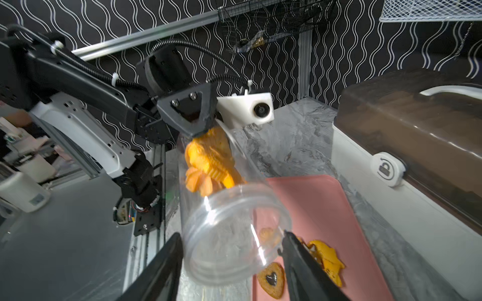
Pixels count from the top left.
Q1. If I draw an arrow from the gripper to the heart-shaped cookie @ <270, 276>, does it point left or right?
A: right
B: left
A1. A: right

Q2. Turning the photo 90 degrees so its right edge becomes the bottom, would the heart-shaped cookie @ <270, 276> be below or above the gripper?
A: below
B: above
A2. A: below

